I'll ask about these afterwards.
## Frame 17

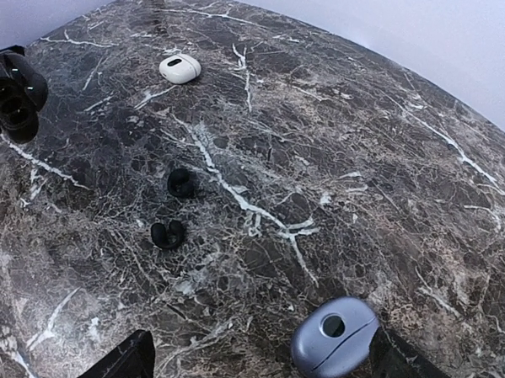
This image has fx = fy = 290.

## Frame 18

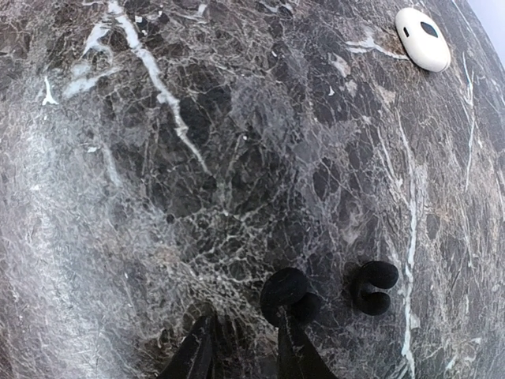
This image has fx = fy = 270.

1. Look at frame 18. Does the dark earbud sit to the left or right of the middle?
Right
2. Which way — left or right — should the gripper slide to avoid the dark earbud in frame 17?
Right
